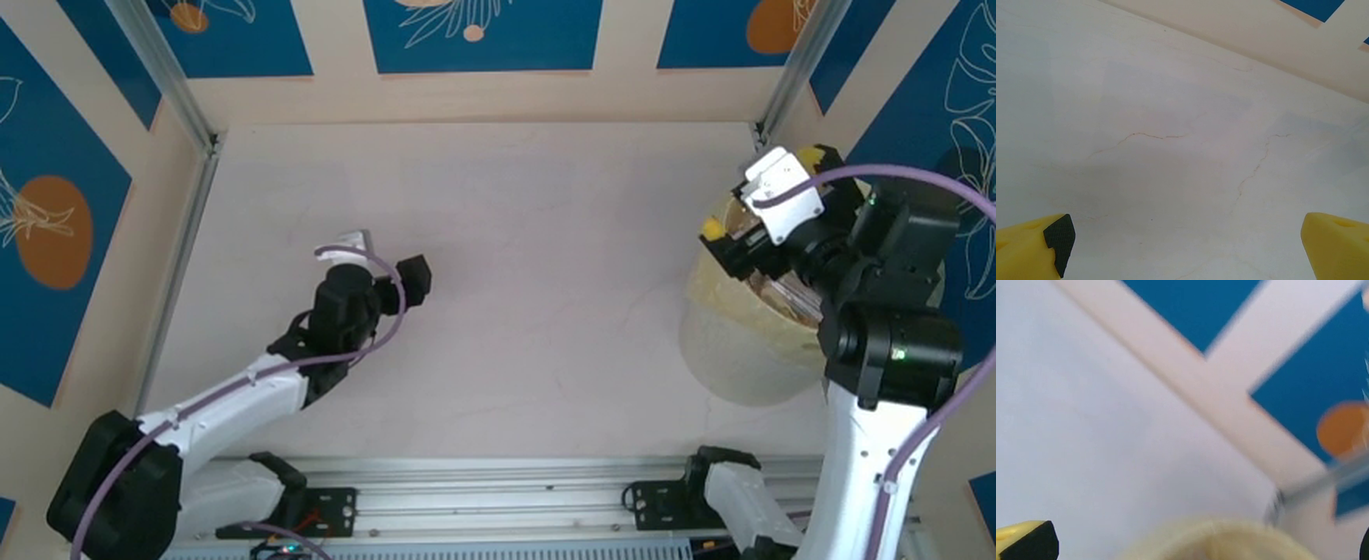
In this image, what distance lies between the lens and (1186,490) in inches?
24.55

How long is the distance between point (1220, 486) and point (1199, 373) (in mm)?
257

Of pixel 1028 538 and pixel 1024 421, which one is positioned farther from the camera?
pixel 1024 421

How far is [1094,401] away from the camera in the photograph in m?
0.63

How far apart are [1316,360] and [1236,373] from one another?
0.17 meters

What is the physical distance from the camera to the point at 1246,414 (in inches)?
28.16

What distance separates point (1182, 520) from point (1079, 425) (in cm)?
26.0

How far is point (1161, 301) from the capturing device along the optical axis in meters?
0.66

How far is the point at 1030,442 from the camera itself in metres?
0.53

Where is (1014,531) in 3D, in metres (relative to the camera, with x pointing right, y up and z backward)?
(-0.045, -0.030, -0.085)

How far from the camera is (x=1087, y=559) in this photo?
1.536 feet

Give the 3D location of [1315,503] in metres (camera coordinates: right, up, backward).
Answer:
(0.306, -0.192, -0.688)

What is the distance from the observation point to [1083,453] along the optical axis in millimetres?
562

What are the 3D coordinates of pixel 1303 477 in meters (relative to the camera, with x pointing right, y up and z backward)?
(0.296, -0.140, -0.735)

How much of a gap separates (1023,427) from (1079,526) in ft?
0.62

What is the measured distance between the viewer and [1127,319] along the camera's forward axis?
72.5 centimetres

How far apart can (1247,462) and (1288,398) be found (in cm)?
19.9

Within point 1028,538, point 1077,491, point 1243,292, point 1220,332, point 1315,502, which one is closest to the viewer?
point 1028,538

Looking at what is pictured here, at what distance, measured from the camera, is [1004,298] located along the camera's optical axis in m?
0.67

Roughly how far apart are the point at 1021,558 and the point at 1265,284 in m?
0.57

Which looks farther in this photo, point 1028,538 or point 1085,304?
point 1085,304

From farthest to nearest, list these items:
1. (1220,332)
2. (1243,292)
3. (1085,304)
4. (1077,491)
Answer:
(1085,304)
(1220,332)
(1243,292)
(1077,491)

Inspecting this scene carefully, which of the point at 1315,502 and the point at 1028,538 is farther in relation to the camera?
the point at 1315,502
